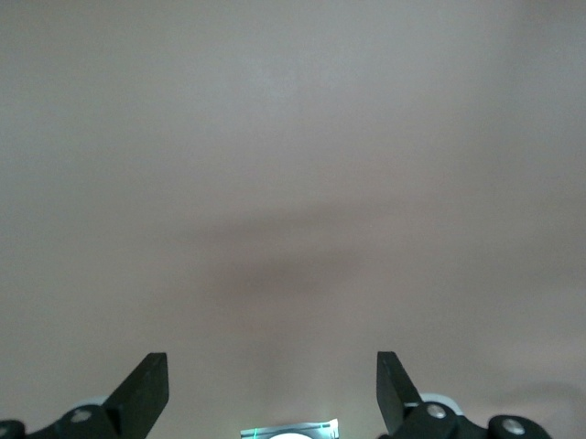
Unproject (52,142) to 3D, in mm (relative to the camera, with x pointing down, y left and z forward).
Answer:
(-129, 387, 559)

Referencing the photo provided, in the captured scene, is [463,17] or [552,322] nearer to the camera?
[463,17]

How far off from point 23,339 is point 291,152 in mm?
592

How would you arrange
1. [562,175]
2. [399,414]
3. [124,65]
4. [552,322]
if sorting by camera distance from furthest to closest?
[552,322], [562,175], [124,65], [399,414]

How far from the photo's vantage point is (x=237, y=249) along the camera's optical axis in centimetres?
61.4

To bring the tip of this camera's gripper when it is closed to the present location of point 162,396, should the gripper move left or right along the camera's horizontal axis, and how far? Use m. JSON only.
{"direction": "left", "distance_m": 0.044}

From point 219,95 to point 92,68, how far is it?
7.64 inches

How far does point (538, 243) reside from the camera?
2.069 feet

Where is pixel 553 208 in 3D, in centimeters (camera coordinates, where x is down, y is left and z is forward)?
(-2.7, -45.1, 61.5)

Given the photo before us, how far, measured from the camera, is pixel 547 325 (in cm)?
67.2

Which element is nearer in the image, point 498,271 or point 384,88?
point 384,88

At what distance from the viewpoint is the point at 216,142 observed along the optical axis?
0.569m

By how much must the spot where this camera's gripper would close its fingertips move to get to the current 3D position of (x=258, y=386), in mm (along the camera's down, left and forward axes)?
(252, 61, 517)

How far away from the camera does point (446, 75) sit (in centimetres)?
55.6

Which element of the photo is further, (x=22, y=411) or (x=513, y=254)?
(x=22, y=411)

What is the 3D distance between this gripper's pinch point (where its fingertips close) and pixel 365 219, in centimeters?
46.8

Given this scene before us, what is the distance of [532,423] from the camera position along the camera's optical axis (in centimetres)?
9.4

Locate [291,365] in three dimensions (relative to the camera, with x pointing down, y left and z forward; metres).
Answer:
(0.270, 0.008, 0.673)

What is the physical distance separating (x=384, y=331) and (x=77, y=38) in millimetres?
699

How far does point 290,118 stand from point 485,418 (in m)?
0.709

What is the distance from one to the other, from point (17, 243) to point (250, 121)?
447 mm

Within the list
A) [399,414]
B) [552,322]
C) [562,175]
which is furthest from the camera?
[552,322]

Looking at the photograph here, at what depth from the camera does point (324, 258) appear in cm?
62.3

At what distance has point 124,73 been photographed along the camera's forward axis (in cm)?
53.9

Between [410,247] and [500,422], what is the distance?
547 millimetres

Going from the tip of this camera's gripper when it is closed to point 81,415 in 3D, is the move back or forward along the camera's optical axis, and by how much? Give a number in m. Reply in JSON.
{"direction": "back", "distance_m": 0.062}

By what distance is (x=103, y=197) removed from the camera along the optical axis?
58.4 cm
